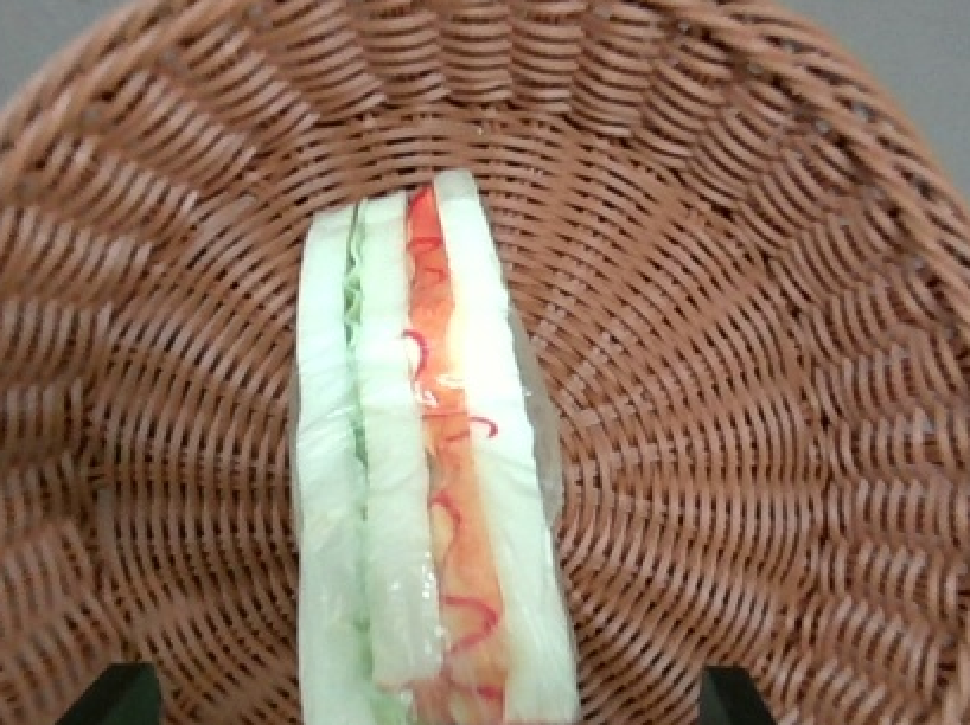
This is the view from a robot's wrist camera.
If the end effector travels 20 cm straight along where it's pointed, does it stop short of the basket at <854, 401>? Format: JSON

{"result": false}

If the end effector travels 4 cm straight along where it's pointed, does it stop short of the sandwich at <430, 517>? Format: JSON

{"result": false}

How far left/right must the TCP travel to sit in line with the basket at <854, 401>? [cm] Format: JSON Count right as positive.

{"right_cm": 11.4}

